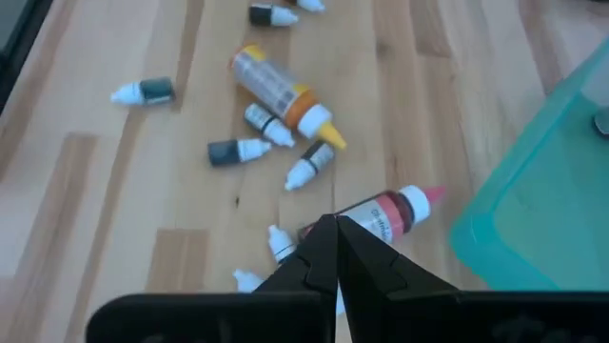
### Seen from the camera, in which direction would pushing the orange bottle seen at (286, 95) sideways first bring it nearer to the red food-coloring bottle seen at (392, 211): left or right?
Right

### In top-left-origin pixel coordinates, is the y of the red food-coloring bottle seen at (392, 211) minus the y of the orange bottle seen at (286, 95) positive or negative?
Positive

### Which is nearer the right edge of the frame, the orange bottle seen at (286, 95) or the red food-coloring bottle seen at (392, 211)?
The red food-coloring bottle

